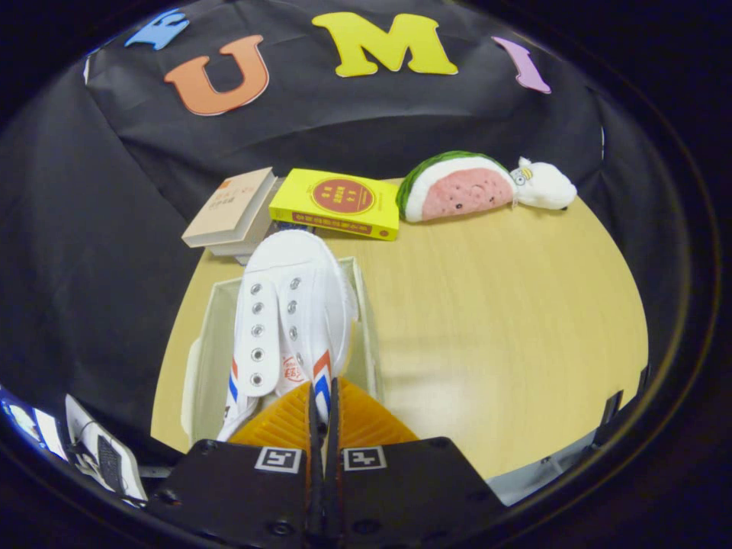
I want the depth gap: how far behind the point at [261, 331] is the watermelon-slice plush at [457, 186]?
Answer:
Approximately 308 millimeters.
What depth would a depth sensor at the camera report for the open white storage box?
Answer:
Approximately 248 millimeters.
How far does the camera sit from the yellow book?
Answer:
Approximately 493 millimeters.
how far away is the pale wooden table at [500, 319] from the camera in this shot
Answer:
Approximately 367 millimeters.
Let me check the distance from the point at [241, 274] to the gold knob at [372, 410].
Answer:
The camera can't see the gold knob from here.
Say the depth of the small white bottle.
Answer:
I'd need a view that shows the small white bottle, and this one doesn't.
